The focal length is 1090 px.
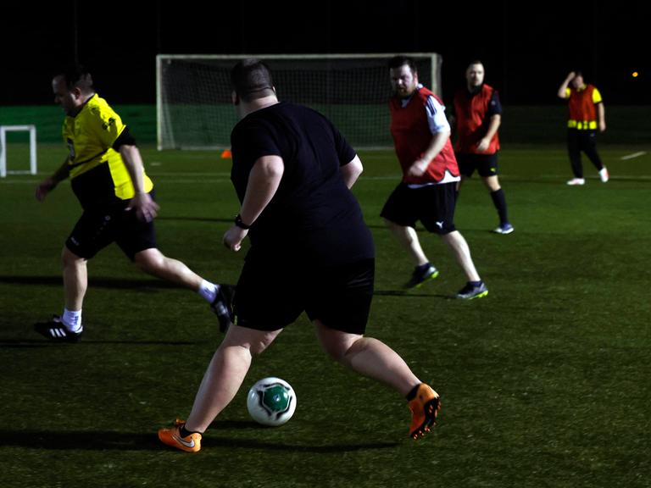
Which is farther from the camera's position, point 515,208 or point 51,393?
point 515,208

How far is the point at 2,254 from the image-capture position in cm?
1063

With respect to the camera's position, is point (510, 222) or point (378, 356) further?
point (510, 222)

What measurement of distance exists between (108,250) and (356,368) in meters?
6.76

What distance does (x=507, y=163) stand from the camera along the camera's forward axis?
24.1 m

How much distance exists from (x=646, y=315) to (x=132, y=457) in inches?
170

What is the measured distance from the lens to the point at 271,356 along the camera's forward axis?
6.41 meters

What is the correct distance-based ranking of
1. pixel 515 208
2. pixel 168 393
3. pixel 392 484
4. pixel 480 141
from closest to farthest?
pixel 392 484 → pixel 168 393 → pixel 480 141 → pixel 515 208

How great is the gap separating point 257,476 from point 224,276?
515 cm

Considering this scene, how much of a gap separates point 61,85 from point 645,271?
213 inches

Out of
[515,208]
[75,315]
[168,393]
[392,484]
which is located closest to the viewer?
[392,484]

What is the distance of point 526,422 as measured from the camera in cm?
505

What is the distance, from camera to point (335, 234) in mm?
4480

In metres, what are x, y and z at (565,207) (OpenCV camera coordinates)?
(3.25, -0.49, 14.75)

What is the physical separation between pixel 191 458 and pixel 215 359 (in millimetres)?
432

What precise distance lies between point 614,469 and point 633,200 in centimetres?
1189

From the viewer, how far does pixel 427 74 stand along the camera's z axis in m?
30.5

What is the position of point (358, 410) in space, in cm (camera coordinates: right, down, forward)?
(16, 80, 526)

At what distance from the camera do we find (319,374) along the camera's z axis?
19.6 feet

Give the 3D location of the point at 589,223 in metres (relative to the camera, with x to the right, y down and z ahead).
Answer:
(3.16, -0.25, 13.04)

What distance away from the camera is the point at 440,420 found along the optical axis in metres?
5.09

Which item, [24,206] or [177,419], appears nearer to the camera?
[177,419]

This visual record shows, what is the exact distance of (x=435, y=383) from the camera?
580cm
